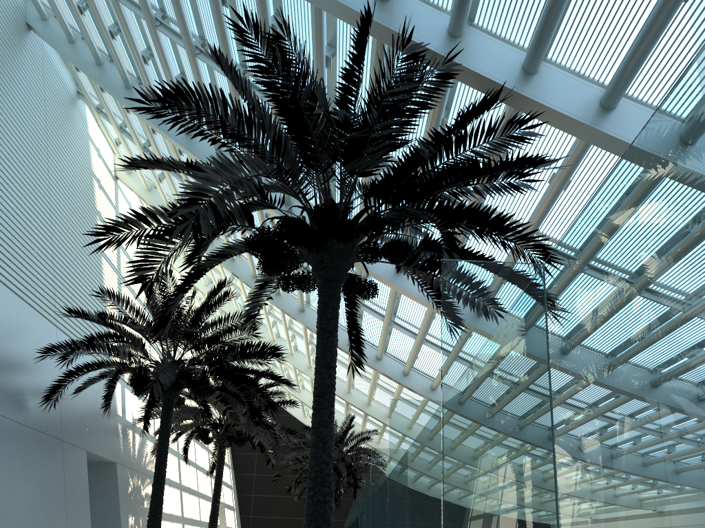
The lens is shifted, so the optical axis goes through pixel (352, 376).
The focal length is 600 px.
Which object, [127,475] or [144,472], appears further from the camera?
[144,472]

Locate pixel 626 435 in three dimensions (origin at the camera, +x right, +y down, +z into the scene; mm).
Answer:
(924, 202, 2022)

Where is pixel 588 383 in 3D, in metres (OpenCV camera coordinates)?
(0.93, 0.03, 2.36)

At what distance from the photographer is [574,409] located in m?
2.48

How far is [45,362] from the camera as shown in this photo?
39.9 ft

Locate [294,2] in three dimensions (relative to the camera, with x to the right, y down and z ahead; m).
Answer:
(-0.81, -5.23, 8.41)

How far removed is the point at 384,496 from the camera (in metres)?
8.22

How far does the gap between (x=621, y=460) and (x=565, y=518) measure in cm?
57

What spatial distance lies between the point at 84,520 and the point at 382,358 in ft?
31.2

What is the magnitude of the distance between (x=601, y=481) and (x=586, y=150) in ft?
20.9

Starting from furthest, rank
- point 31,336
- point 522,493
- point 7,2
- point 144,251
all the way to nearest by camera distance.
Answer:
1. point 7,2
2. point 31,336
3. point 144,251
4. point 522,493

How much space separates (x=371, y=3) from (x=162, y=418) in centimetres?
818

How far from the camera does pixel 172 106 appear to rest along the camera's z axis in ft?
16.9

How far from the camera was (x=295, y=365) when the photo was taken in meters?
24.8

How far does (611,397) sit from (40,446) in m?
11.5

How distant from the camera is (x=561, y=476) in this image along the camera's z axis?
2595 mm

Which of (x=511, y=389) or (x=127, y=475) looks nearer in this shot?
(x=511, y=389)

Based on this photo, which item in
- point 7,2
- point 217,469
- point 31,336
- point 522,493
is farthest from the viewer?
point 217,469

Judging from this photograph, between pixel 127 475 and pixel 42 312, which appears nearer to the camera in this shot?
pixel 42 312

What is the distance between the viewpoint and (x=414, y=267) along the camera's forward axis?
24.1 ft

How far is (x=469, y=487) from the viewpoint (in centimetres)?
264

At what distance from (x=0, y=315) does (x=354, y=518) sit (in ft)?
32.5

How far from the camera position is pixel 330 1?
7066 mm
